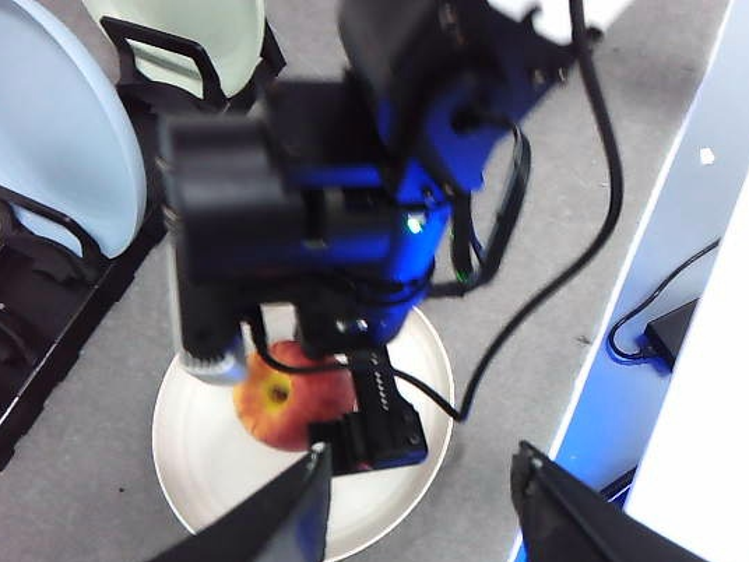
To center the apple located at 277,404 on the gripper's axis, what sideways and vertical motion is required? Go 86 millimetres left and 97 millimetres down.
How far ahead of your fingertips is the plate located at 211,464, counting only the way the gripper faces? Estimated 261 millimetres.
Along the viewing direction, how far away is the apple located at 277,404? Approximately 373 millimetres.
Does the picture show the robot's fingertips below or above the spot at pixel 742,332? The robot's fingertips appear below the spot at pixel 742,332 in the picture.
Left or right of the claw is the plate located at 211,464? My answer: left.
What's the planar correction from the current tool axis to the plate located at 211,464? It's 141 millimetres left and 157 millimetres down in the gripper's frame.
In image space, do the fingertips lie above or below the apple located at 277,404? In the frame, the fingertips are below the apple located at 277,404.
